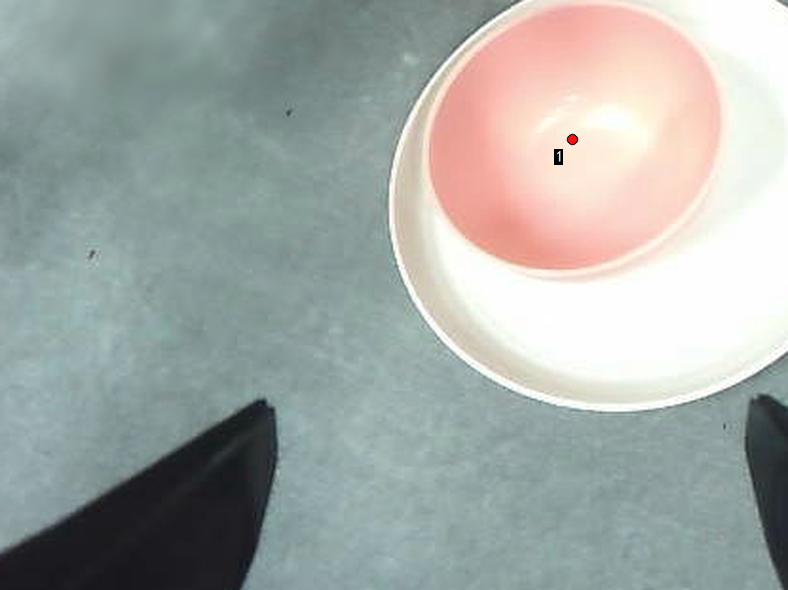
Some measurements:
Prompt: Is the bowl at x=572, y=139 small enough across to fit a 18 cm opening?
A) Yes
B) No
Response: A

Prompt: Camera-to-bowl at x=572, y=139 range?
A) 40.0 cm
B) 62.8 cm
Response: A

